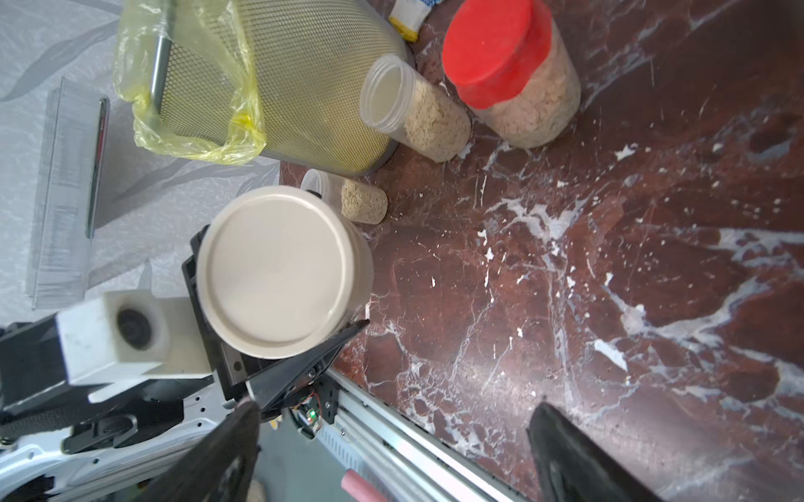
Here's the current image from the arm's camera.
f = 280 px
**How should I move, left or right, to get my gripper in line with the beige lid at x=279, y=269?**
Left

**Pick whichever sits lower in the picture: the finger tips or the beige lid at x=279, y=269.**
The finger tips

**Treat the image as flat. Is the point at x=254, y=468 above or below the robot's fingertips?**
Below

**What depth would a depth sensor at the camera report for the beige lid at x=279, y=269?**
141 millimeters

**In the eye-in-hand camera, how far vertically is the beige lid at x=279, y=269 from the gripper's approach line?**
Up by 18 millimeters

